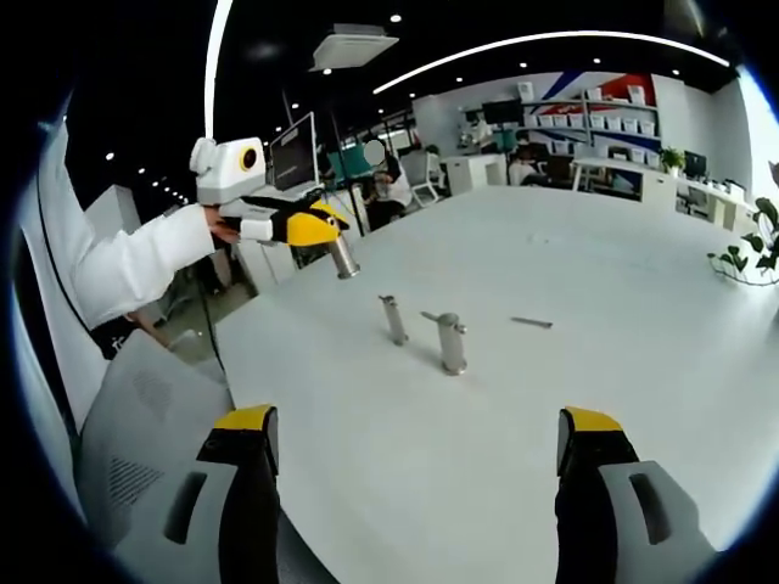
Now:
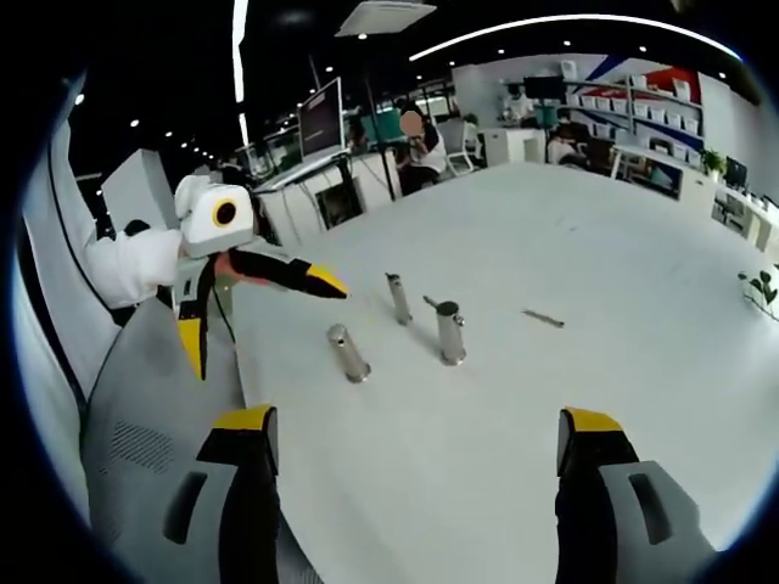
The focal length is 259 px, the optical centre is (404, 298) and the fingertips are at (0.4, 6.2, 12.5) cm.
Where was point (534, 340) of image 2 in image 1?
[527, 344]
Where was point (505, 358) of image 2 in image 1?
[504, 362]
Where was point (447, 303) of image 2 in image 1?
[446, 314]
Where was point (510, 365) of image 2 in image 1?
[510, 368]
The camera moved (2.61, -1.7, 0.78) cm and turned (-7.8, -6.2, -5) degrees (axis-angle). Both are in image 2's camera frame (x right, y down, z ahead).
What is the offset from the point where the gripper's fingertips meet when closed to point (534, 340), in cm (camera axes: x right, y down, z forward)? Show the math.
Same point in image 1: (527, 344)
Lens distortion: small
Without the rotation = (527, 344) rotated by (7.8, 6.2, 5) degrees = (557, 322)
Shift in x = 557 - 534 = 23 px
Pixels from centre = 557 - 404 = 153 px
Depth = (focal length × move right - pixels from centre × move ahead) / shift = (259 × 2.61 - 153 × 0.78) / 23 = (675.99 - 119.34) / 23 = 556.65 / 23 = 24.2 cm
Right of the camera ≈ 13.4 cm
Down from the camera ≈ 4.4 cm
Offset = (right, down, depth) - fingertips = (13.4, 4.4, 24.2) - (0.4, 6.2, 12.5) = (13.0, -1.8, 11.7) cm
If I closed now, would that point be between the fingertips? no
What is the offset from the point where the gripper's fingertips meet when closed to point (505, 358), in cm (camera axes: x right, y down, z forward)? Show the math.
Same point in image 1: (504, 362)
Lens distortion: small
Without the rotation = (504, 362) rotated by (7.8, 6.2, 5) degrees = (530, 338)
Shift in x = 530 - 505 = 25 px
Pixels from centre = 530 - 404 = 126 px
Depth = (focal length × move right - pixels from centre × move ahead) / shift = (259 × 2.61 - 126 × 0.78) / 25 = (675.99 - 98.28) / 25 = 577.71 / 25 = 23.1 cm
Right of the camera ≈ 9.7 cm
Down from the camera ≈ 5.8 cm
Offset = (right, down, depth) - fingertips = (9.7, 5.8, 23.1) - (0.4, 6.2, 12.5) = (9.3, -0.4, 10.6) cm
If I closed now, would that point be between the fingertips? no
